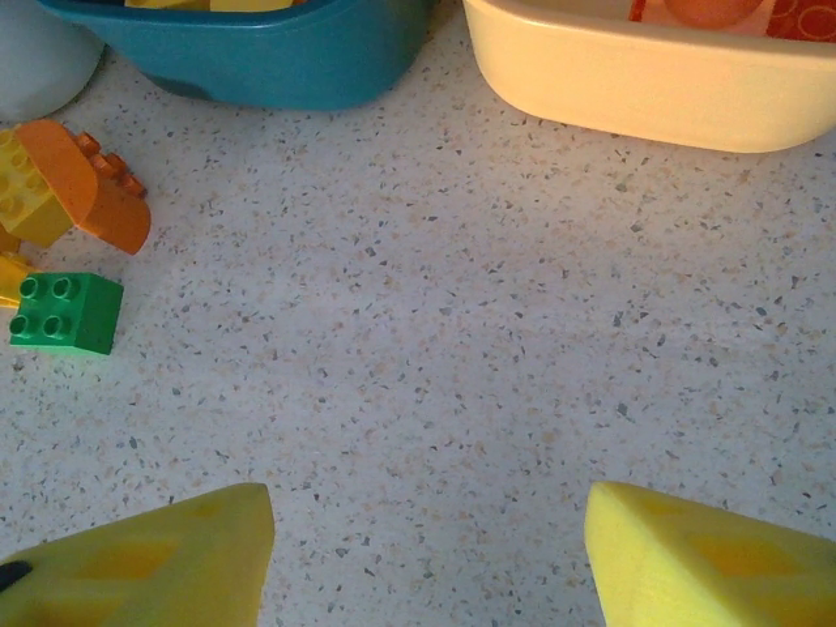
Operator: If you had to point to where the yellow brick near <33, 214> isn't, would you point right or left of centre?
a) left
b) right
Robot: b
Operator: Does the left side of the frame lie nearer to the yellow brick near <33, 214> than the right side does?
a) no
b) yes
Robot: b
